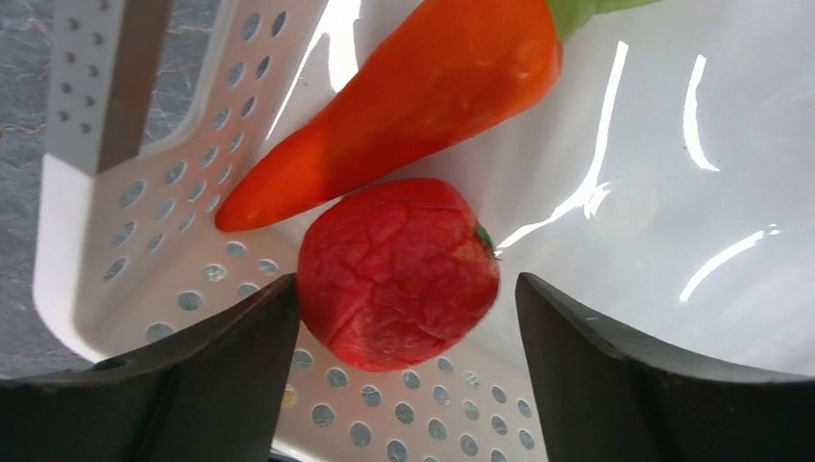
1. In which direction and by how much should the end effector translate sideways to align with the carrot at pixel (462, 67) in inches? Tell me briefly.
Around 0.6 inches to the right.
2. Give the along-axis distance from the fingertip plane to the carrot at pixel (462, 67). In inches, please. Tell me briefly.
0.9 inches ahead.
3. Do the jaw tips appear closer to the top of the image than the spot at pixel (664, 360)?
Yep.
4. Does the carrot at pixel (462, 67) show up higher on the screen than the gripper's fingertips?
Yep.
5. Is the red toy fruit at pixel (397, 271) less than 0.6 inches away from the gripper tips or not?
Nope.
